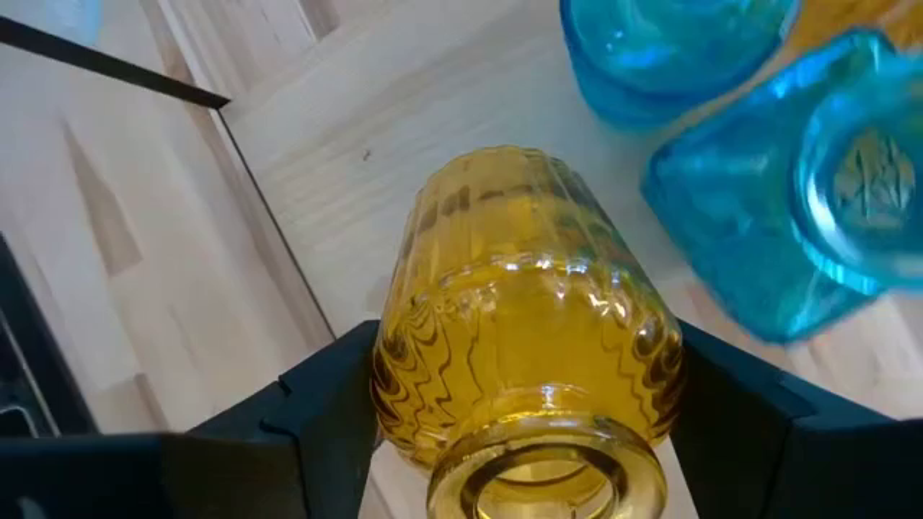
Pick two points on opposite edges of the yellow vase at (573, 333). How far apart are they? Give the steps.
Actual size: about 5.1 cm
Edges: (380, 333), (678, 333)
Size in the image = 678 - 380 = 298 px
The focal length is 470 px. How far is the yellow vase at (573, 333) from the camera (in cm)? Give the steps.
Distance from the camera = focal length * actual size / size in the image = 470 * 5.1 / 298 = 8.0 cm
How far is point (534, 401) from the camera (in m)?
0.072
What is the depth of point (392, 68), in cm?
23.6
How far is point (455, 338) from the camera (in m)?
0.074
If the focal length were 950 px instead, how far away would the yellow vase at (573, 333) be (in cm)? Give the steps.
Distance from the camera = focal length * actual size / size in the image = 950 * 5.1 / 298 = 16.3 cm
